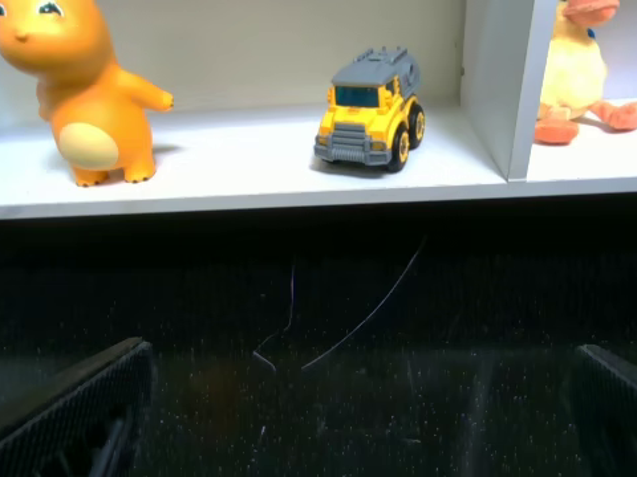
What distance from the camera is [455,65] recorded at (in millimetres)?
425

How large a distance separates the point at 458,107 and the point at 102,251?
1.251ft

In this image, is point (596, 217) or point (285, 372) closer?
point (285, 372)

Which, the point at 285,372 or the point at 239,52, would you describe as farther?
the point at 239,52

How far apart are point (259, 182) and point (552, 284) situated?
24.3cm

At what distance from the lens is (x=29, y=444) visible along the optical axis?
66 millimetres

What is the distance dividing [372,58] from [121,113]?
0.597 feet

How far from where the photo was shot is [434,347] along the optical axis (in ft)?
0.964

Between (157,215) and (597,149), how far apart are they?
1.413 ft

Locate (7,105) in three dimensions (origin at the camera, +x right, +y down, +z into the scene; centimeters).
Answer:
(-35.5, -15.3, 50.2)

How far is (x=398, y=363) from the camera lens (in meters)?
0.286

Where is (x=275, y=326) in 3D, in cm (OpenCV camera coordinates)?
(-3.2, 6.7, 32.8)

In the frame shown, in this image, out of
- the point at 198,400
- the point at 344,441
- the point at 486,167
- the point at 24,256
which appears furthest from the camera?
the point at 24,256

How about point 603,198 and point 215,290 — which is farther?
point 603,198

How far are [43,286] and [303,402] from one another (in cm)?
28.4

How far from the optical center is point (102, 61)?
29.1cm

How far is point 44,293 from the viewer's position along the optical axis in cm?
39.5

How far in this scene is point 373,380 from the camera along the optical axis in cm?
27.7

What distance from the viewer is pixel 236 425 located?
0.853 ft

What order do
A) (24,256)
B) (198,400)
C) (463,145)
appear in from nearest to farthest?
(198,400)
(463,145)
(24,256)

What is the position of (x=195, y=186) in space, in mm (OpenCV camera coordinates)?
(-90, -38, 319)

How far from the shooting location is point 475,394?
260mm

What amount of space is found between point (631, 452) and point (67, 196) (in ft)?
1.174
